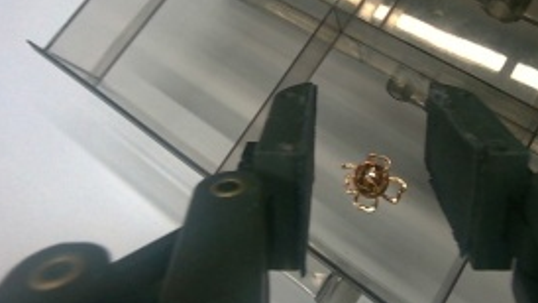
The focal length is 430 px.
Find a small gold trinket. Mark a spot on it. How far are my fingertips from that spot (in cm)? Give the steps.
Where the fingertips would meet: at (366, 118), depth ≈ 11.2 cm
Small gold trinket: at (370, 178), depth ≈ 12.0 cm
Ahead = object depth − fingertip depth = 12.0 − 11.2 = 0.8 cm
Right of the fingertips ≈ 0.2 cm
Down from the fingertips ≈ 1.7 cm
Distance = √(ahead² + right² + down²) = √(0.8² + 0.2² + 1.7²) = 1.9 cm
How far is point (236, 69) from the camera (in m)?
0.196
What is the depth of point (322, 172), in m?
0.172
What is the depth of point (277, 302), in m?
0.155
